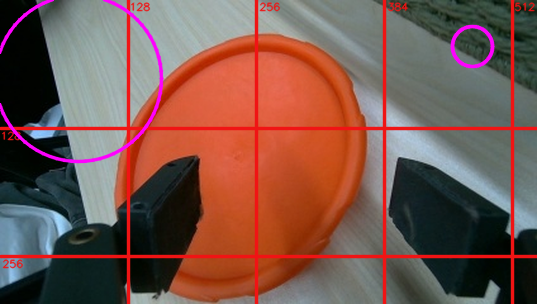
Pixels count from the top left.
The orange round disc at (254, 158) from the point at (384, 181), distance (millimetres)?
~70 millimetres.
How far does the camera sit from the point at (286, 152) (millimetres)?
~148 millimetres.
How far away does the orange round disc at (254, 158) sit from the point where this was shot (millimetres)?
~157 millimetres.
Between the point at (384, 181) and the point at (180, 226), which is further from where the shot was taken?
The point at (384, 181).
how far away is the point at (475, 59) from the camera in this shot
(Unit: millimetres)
~132 millimetres.
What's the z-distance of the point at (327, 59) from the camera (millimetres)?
~140 millimetres.
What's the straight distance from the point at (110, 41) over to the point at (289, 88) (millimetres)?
~230 millimetres.
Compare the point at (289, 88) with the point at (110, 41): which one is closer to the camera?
The point at (289, 88).
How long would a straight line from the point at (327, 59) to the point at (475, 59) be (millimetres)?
~71 millimetres.
